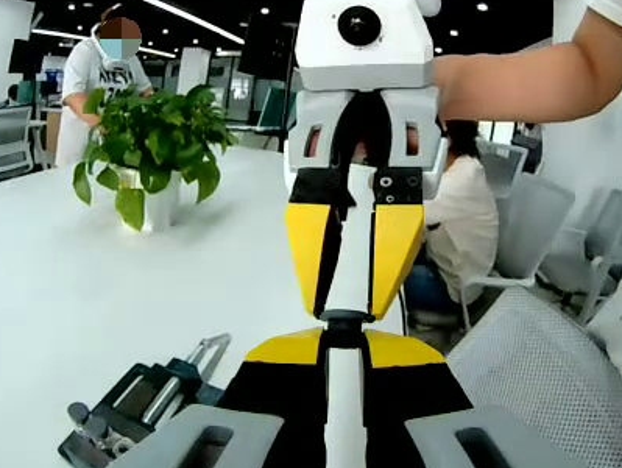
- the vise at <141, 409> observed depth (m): 0.231
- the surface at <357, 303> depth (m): 0.501
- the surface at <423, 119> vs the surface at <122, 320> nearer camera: surface at <423, 119>
